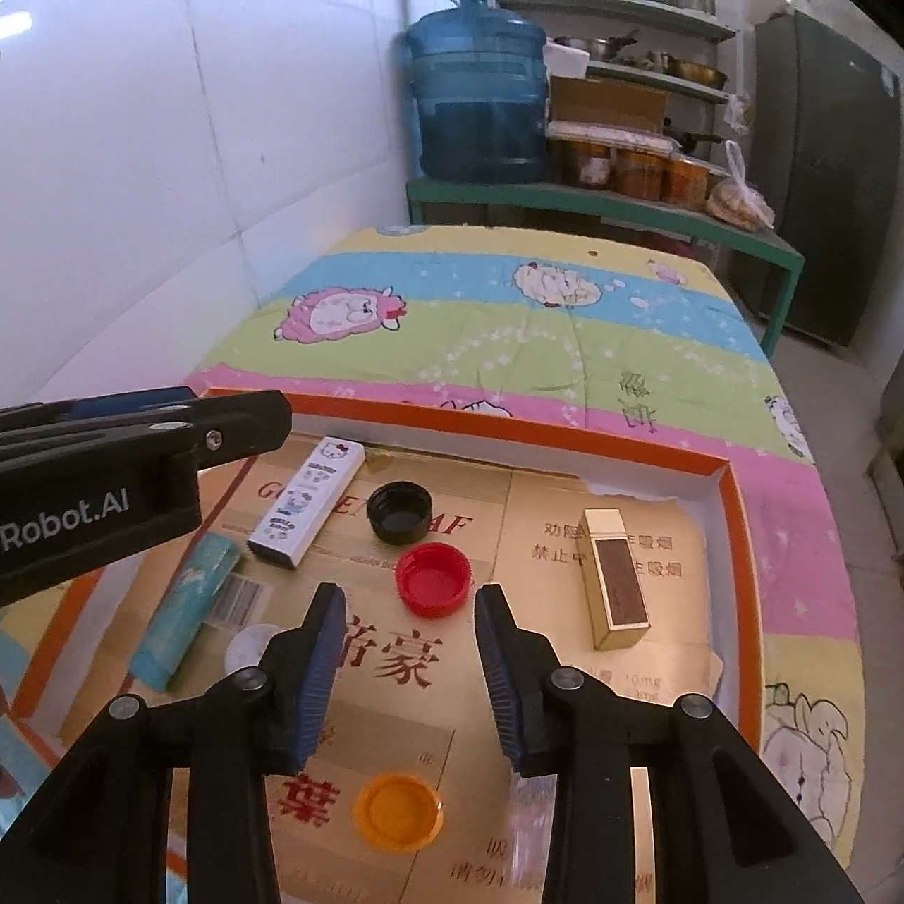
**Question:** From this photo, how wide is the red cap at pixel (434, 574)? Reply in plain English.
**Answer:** The true width of the red cap at pixel (434, 574) is 3.0 cm.

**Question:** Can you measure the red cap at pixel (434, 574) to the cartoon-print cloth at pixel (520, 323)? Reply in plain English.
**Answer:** The straight-line distance between the red cap at pixel (434, 574) and the cartoon-print cloth at pixel (520, 323) is 23.4 cm.

